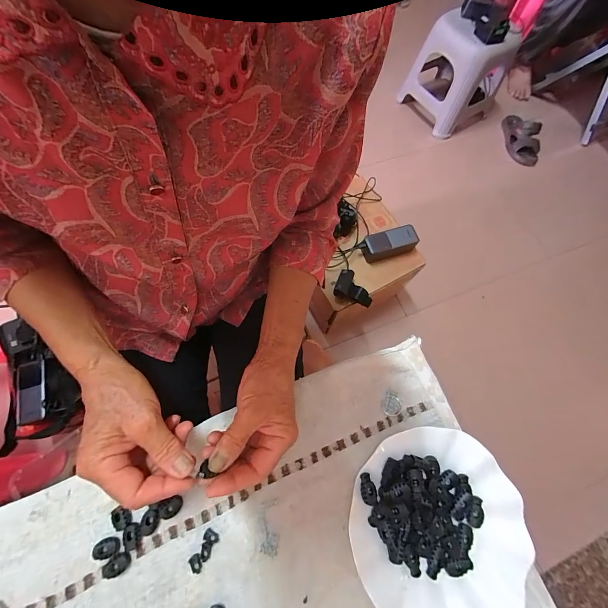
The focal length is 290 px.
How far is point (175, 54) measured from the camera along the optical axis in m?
0.15

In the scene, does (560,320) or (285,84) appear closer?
(285,84)

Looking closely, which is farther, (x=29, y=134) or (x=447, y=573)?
(x=447, y=573)

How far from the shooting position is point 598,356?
1.22m

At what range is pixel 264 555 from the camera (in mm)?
315

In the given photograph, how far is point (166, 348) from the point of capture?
1.406 feet

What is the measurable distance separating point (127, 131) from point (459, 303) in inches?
73.22

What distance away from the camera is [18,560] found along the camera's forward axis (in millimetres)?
302

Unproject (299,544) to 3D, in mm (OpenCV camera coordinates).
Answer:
(-4, 252, 321)

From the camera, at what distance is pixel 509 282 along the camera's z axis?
149.4cm

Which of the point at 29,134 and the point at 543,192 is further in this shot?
the point at 543,192

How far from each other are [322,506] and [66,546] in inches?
10.34

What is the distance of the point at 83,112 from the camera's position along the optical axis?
175mm

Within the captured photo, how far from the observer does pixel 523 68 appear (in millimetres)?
1245

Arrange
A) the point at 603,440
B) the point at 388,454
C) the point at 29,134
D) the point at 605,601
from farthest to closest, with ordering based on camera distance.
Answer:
the point at 603,440 → the point at 605,601 → the point at 388,454 → the point at 29,134

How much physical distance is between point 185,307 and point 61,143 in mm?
210

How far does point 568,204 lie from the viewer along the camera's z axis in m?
1.24

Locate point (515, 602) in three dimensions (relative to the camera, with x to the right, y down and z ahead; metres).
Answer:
(0.209, 0.294, 0.303)

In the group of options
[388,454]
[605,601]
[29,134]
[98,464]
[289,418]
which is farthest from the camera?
[605,601]

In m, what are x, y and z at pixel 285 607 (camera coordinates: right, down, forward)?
(-0.018, 0.297, 0.303)

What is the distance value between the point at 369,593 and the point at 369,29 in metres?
0.48

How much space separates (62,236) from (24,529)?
30.0 centimetres

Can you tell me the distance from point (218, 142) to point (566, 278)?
164.2 centimetres
